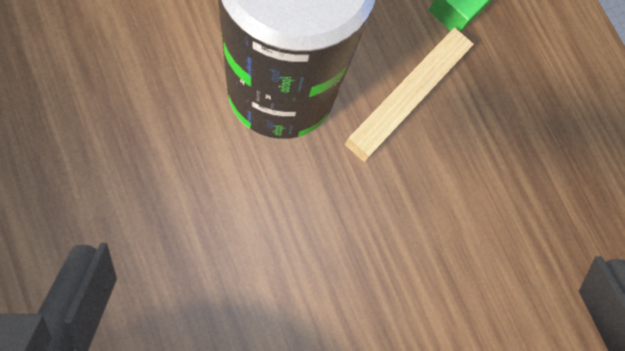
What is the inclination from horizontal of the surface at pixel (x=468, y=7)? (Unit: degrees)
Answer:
0
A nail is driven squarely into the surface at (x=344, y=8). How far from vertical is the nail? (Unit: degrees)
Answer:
0
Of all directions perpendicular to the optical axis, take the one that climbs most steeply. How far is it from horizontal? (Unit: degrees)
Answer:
16
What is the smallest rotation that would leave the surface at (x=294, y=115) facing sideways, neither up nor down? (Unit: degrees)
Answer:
0
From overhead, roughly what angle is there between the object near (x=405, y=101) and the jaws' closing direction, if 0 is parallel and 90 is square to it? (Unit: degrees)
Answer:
49
